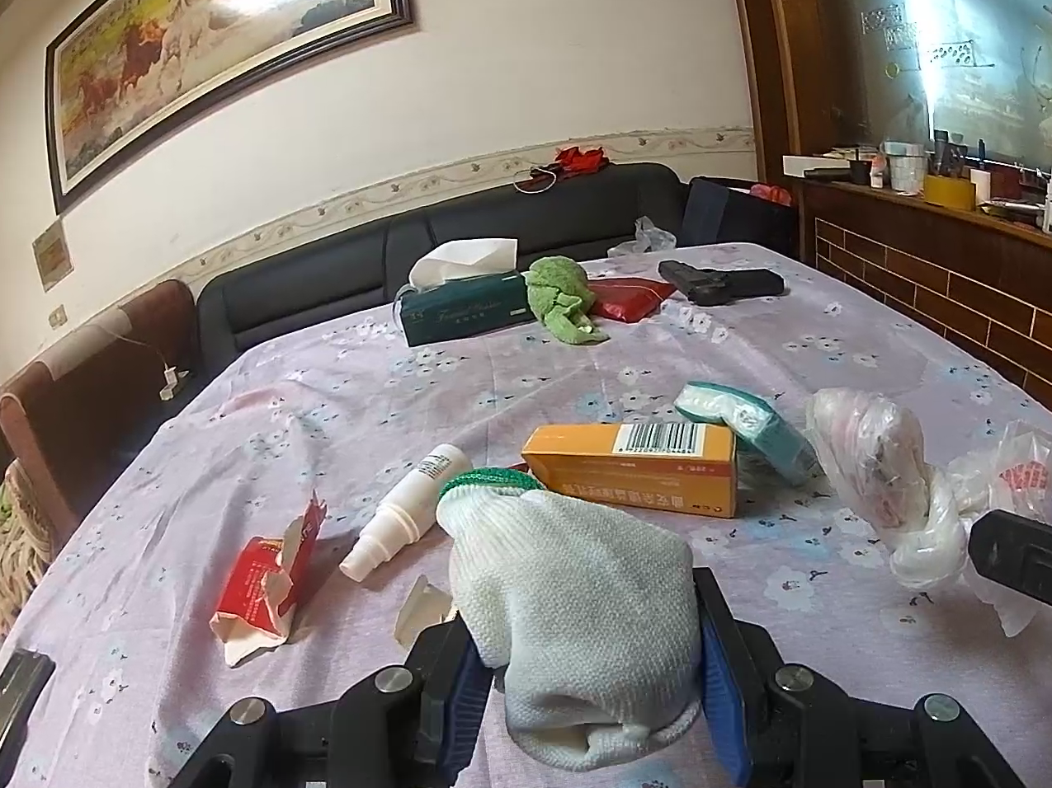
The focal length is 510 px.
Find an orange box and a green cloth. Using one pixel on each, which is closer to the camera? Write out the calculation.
Orange box: pixel (639, 467), depth ≈ 24.1 cm
Green cloth: pixel (561, 298), depth ≈ 50.0 cm
Comparison: 24.1 < 50.0
Closer to the camera: orange box
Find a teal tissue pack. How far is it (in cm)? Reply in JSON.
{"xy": [751, 430], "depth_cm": 22.0}
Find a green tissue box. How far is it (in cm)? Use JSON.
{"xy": [466, 302], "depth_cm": 51.9}
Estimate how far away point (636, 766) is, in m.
0.150
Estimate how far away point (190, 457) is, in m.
0.398
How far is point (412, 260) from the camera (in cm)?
144.0
